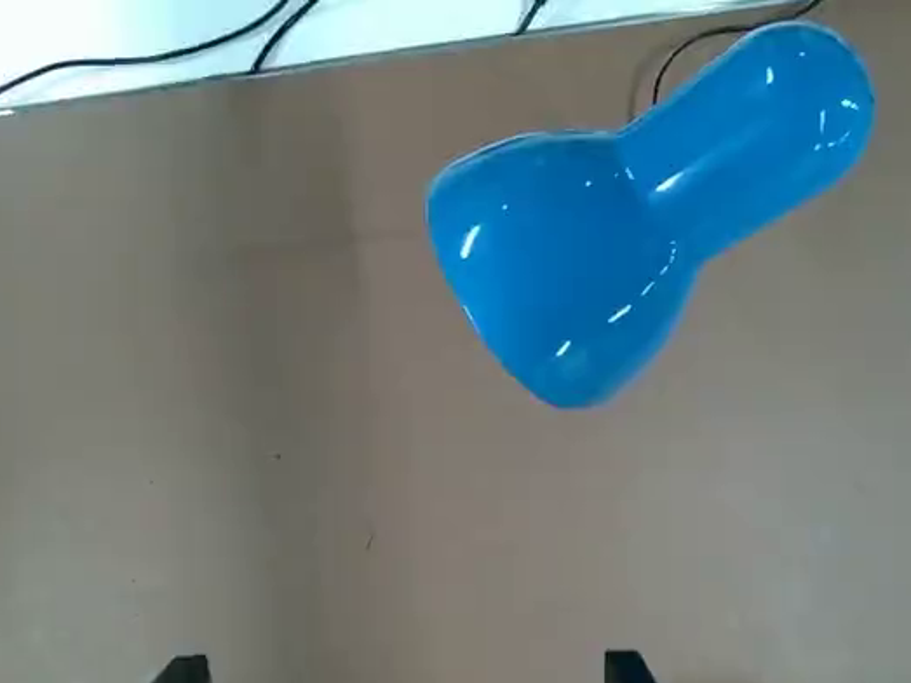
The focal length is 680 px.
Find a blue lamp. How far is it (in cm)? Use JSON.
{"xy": [575, 236], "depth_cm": 22.1}
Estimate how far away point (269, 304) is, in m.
0.537
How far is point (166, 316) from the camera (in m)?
0.538
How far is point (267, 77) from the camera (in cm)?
53.2
